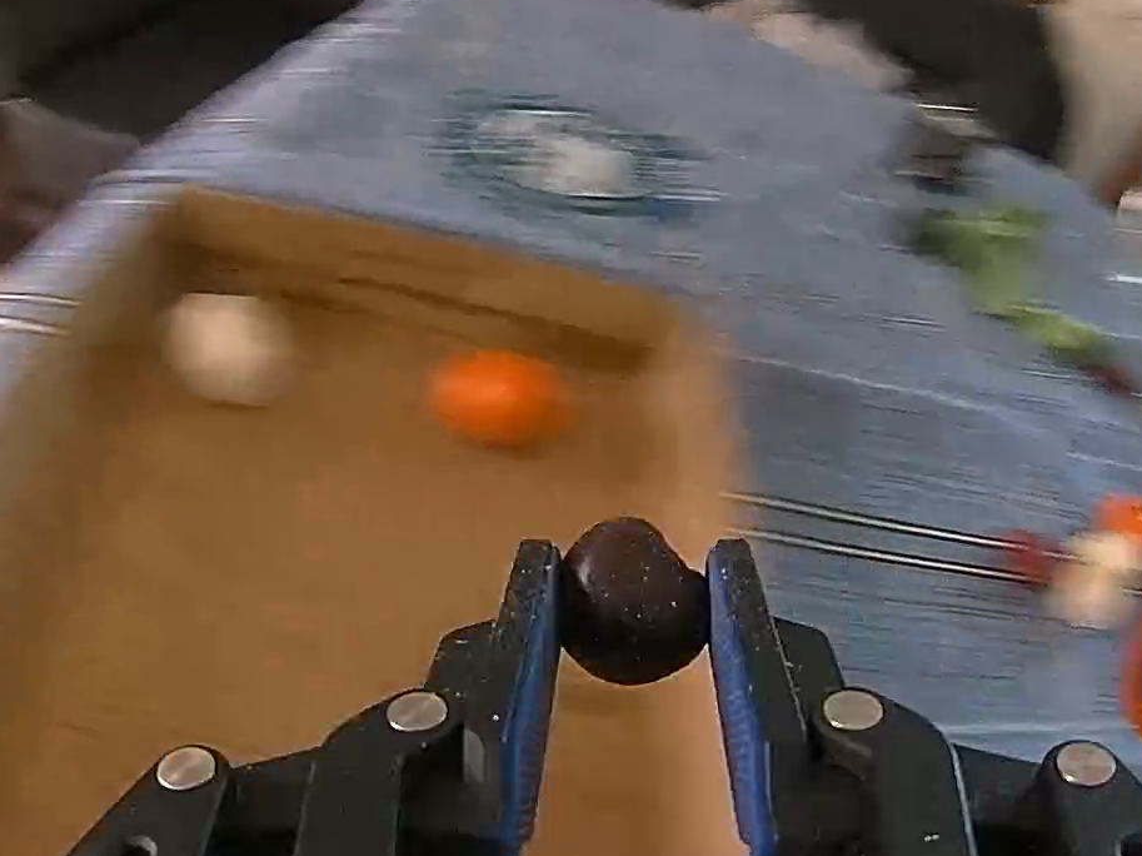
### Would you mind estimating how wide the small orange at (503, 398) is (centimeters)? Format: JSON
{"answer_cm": 3.2}

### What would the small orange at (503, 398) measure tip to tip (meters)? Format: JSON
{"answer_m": 0.047}

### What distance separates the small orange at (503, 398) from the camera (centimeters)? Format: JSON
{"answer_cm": 24.5}

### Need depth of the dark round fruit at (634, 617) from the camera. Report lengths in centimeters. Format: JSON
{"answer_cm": 11.3}

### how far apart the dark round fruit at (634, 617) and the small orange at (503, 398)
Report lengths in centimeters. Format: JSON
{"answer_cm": 14.1}

